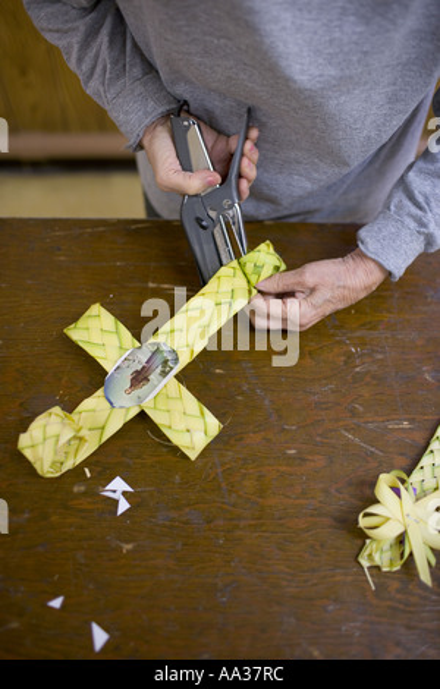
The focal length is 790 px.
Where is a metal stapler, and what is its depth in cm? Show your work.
Pixel: (210, 204)
Edge pixels: (184, 104), (216, 271)
Apparent span = √((216 − 184)² + (271 − 104)²) = 170 px
Actual span ≈ 15.5 cm
Depth = focal length × actual span ÷ apparent span = 790 × 15.5 ÷ 170 = 72.0 cm
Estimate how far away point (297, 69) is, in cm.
64.2
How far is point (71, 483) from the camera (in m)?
0.664
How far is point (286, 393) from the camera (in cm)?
70.9
